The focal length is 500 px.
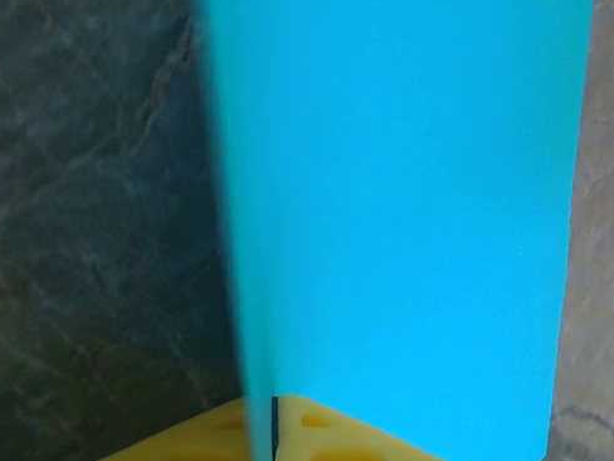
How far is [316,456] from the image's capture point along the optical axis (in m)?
0.070

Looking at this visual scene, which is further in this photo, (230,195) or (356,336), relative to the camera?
(356,336)

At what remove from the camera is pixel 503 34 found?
131 mm

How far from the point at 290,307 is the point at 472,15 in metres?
0.081

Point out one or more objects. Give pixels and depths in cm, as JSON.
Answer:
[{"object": "table", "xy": [19, 187], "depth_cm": 5.9}]

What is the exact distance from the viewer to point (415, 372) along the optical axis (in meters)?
0.133

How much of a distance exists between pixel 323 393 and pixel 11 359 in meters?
0.065

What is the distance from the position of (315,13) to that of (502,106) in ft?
0.234

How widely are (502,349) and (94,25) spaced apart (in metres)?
0.154

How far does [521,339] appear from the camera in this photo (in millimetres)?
176

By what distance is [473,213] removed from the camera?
0.137 m

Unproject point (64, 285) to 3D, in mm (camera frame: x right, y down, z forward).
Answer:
(-33, 8, 65)

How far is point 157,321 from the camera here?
7.6cm

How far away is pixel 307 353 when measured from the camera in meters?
0.102

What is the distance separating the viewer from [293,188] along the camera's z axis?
0.091m

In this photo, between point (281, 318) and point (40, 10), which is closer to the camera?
point (40, 10)

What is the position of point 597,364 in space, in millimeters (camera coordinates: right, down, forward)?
(138, 64, 247)

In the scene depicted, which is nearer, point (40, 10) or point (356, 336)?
point (40, 10)
